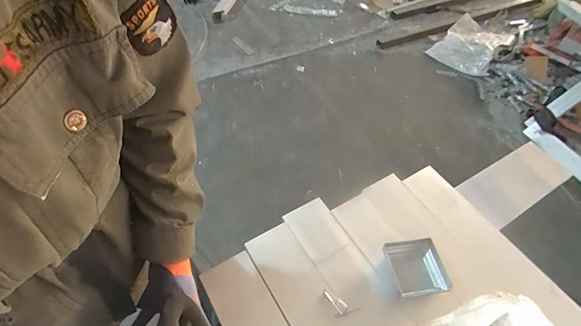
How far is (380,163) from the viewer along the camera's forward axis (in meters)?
1.668

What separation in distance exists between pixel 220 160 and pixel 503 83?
1.822 meters

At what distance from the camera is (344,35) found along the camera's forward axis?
2199 millimetres

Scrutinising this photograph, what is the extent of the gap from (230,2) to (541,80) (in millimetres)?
2124

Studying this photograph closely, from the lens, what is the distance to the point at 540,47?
2.233m

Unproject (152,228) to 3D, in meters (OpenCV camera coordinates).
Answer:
(-0.195, 0.094, 0.462)

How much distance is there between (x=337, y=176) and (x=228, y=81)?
90.0 cm

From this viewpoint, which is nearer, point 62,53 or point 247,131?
point 62,53

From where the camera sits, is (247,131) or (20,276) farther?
(247,131)

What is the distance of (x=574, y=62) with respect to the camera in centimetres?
204.7

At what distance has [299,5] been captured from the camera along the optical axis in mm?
2379

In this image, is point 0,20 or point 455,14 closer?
point 0,20

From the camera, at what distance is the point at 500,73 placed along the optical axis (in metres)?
2.098

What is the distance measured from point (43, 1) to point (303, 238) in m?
0.572

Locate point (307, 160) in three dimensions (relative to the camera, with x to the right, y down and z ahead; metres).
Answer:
(0.086, -0.015, 1.642)

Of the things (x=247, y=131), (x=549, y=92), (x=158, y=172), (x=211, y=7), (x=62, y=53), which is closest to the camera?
(x=62, y=53)

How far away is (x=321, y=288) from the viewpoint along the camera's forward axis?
0.612 m

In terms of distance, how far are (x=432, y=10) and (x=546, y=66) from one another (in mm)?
875

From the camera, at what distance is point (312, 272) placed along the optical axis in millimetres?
629

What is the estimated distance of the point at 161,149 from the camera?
439 millimetres

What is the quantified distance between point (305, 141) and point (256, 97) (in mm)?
423

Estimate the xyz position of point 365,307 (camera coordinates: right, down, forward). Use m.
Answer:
(0.136, 0.263, 0.593)

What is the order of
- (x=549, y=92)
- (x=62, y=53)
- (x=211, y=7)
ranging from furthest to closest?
(x=211, y=7), (x=549, y=92), (x=62, y=53)
